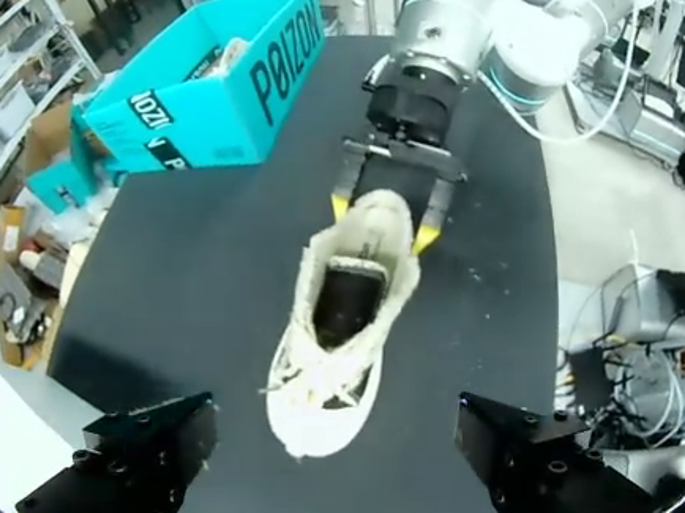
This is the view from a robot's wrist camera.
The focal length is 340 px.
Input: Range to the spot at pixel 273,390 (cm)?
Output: 26.1
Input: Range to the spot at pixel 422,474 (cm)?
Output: 25.6
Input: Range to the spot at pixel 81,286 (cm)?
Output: 41.6
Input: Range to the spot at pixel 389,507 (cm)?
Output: 24.5
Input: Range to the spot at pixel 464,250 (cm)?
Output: 35.5
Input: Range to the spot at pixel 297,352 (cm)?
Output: 25.1
